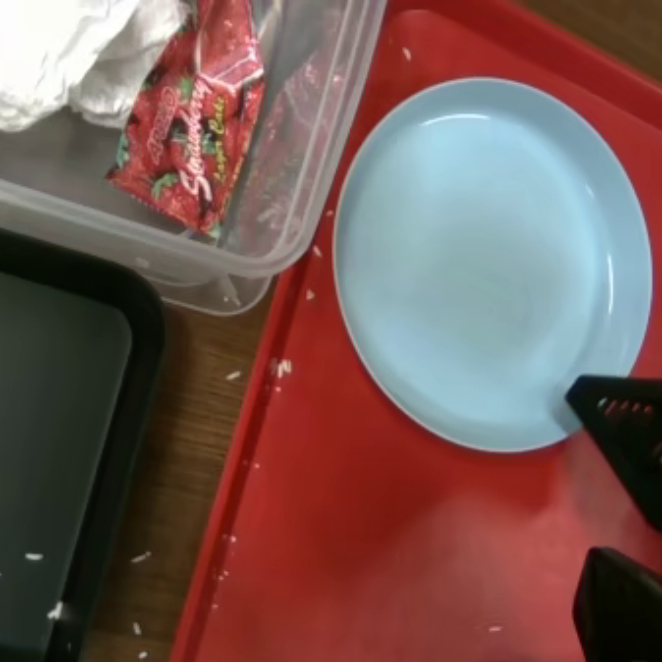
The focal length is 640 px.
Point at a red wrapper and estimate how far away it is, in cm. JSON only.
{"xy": [195, 110], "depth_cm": 27.3}
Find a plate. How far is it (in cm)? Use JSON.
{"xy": [492, 264], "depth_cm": 33.1}
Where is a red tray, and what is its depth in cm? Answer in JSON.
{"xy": [395, 547], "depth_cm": 31.0}
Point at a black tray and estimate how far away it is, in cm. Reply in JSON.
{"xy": [59, 331], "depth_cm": 26.8}
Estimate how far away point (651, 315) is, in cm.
36.4
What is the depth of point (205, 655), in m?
0.280
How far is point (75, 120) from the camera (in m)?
0.268
